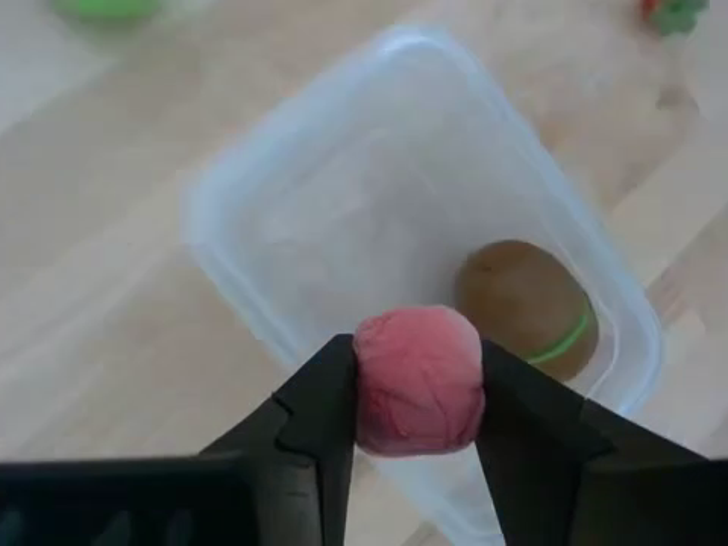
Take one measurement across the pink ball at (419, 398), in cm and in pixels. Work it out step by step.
Physical size ≈ 2.7 cm
Opposite edges: (418, 307), (421, 454)
Size in the image = √((421 − 418)² + (454 − 307)²) = 147 px
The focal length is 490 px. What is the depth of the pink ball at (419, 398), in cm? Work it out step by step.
Depth = focal length × physical size ÷ size in the image = 490 × 2.7 ÷ 147 = 9.0 cm
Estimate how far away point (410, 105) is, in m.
0.222
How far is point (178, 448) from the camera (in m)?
0.193
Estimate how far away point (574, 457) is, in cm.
6.0
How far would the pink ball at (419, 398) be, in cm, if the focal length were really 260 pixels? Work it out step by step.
Depth = focal length × physical size ÷ size in the image = 260 × 2.7 ÷ 147 = 4.8 cm
